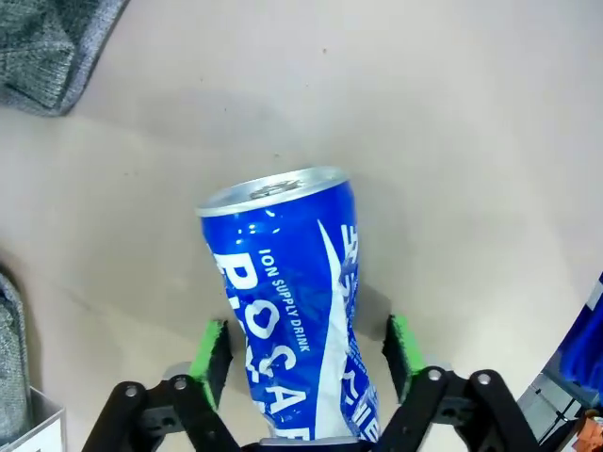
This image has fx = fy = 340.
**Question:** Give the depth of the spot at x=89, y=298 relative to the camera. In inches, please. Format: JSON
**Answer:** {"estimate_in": 5.8}

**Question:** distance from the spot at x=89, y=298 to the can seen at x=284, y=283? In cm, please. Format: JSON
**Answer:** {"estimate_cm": 11.6}

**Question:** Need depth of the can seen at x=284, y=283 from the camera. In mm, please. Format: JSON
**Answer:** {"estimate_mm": 95}

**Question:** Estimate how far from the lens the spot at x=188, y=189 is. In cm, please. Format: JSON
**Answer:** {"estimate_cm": 13.5}

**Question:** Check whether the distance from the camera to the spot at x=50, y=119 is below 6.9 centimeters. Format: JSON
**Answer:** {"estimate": false}

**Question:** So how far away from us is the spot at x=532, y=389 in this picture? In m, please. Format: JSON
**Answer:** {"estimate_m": 1.256}

